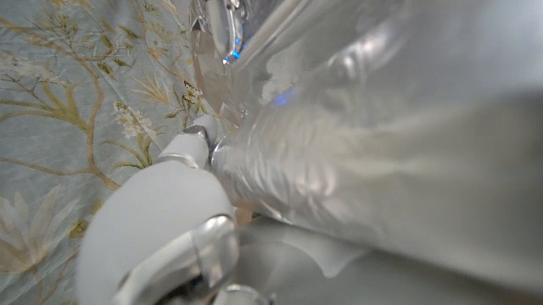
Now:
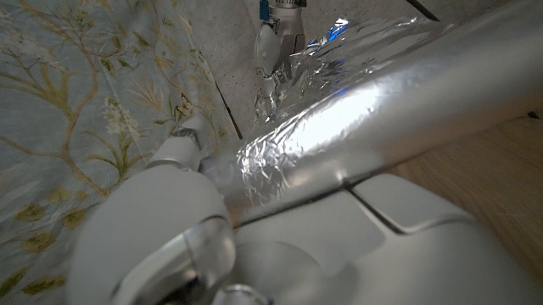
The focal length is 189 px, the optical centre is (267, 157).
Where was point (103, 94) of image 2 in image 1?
[110, 99]
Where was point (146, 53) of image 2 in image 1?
[138, 47]
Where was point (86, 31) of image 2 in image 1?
[74, 37]
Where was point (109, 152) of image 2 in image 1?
[133, 157]
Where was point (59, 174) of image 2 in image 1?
[94, 188]
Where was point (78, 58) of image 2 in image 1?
[75, 67]
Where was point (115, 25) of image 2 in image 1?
[100, 24]
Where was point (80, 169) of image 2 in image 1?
[111, 179]
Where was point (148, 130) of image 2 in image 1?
[162, 127]
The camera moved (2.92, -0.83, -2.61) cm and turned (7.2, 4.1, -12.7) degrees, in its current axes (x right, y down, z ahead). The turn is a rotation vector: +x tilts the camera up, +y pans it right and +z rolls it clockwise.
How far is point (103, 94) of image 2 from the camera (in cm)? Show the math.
Match in image 1: (110, 99)
Lens distortion: small
Corrected for the turn = (110, 99) rotated by (-7.2, -4.1, 12.7) degrees = (108, 87)
Disparity in y = 87 − 94 = -7 px, too small to triangulate
Depth ≈ 43.2 cm
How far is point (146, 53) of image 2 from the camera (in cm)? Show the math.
Match in image 1: (138, 47)
Lens distortion: small, but non-square pixels can throw off triangulation
Depth ≈ 58.0 cm
